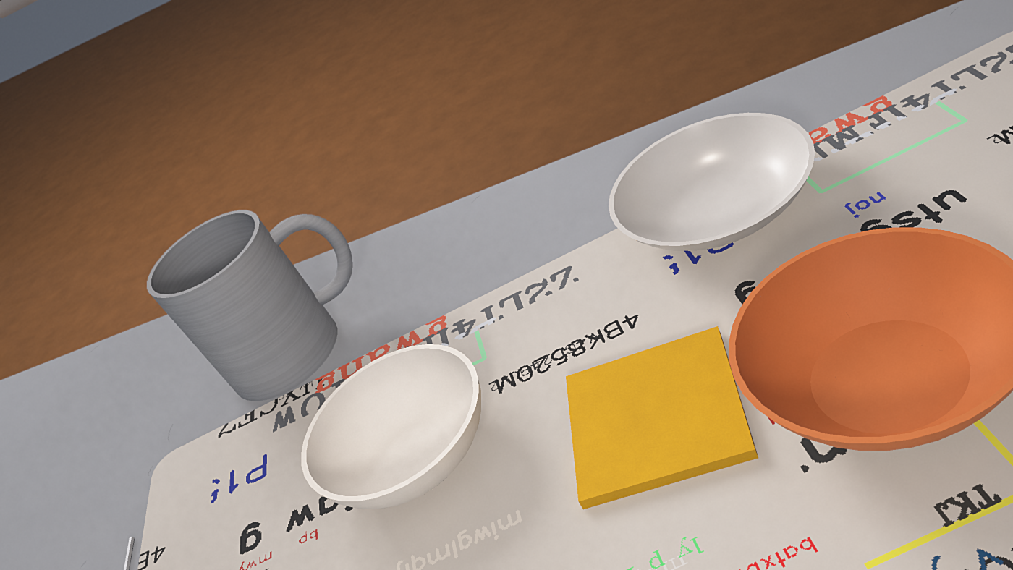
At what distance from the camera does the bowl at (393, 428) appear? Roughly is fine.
516 millimeters, roughly.
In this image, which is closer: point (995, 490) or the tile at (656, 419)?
Point (995, 490) is in front.
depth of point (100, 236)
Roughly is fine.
It's about 2854 millimeters away.
